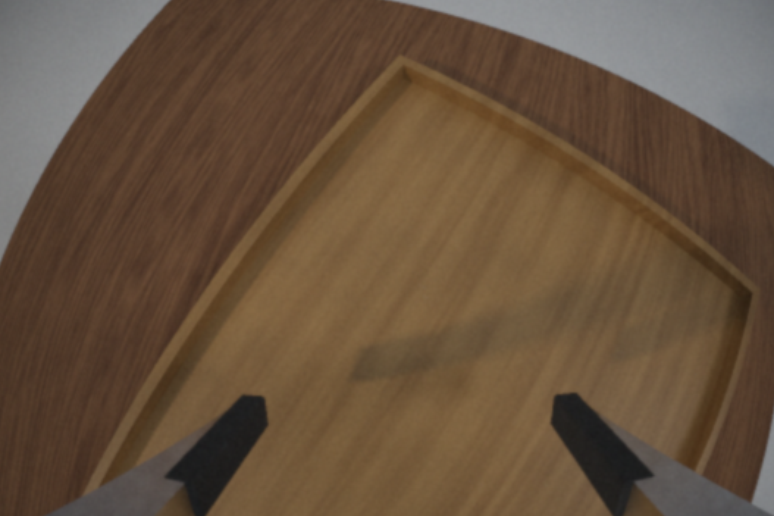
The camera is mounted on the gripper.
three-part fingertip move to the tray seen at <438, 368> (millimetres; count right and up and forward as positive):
(10, 3, 29)
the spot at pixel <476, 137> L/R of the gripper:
right
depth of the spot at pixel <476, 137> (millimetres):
155
